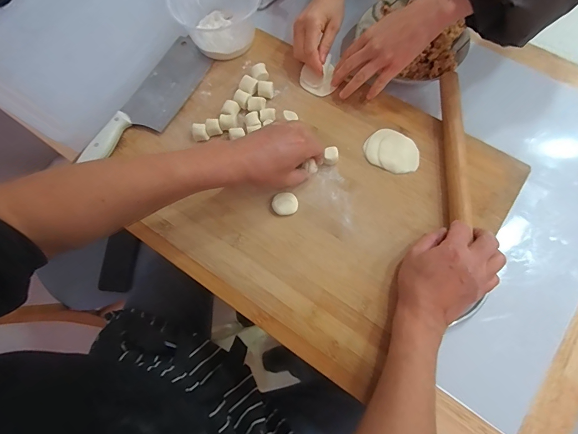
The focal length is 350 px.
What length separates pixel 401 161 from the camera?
19.25 inches

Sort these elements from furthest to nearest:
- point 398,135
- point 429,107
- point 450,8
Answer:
point 429,107 > point 398,135 > point 450,8

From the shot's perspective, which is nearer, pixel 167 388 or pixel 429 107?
pixel 167 388

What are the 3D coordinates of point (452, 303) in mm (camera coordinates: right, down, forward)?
(185, 98, 392)

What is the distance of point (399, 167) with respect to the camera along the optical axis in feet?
1.606

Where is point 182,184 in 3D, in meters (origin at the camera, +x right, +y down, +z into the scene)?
(-0.117, -0.035, 0.379)

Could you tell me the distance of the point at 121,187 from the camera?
348 mm

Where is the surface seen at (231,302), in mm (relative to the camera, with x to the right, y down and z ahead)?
(-76, 111, 453)

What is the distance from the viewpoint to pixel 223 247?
1.541 feet

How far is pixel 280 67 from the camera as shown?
551 mm

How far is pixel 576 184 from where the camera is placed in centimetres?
50.4

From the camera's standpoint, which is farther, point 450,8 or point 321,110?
point 321,110

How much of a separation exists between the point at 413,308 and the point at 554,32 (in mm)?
1791

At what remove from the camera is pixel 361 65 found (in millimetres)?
488

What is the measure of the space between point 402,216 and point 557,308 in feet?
0.745

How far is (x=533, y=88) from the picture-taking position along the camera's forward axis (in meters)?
0.549

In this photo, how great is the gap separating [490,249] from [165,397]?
1.439 ft

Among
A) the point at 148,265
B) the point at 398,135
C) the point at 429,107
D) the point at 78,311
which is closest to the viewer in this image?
the point at 398,135

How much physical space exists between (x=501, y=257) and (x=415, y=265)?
0.334 ft

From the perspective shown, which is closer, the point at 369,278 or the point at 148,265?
the point at 369,278

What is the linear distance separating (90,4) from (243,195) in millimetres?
431

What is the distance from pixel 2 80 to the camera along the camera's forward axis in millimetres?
526

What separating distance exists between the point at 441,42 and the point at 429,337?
43.5 cm
